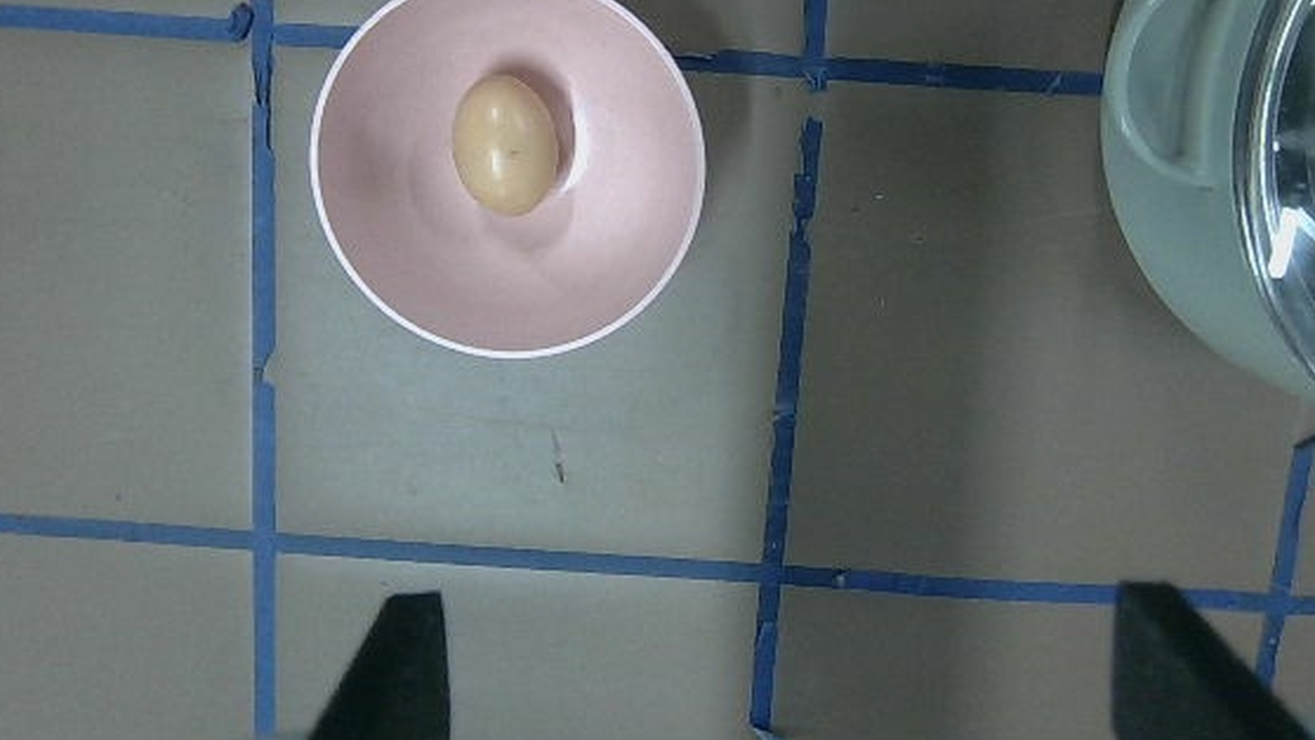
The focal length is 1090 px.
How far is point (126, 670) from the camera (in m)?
0.524
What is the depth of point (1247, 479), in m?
0.502
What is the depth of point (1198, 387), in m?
0.493
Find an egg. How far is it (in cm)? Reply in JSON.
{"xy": [505, 149], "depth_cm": 44.0}
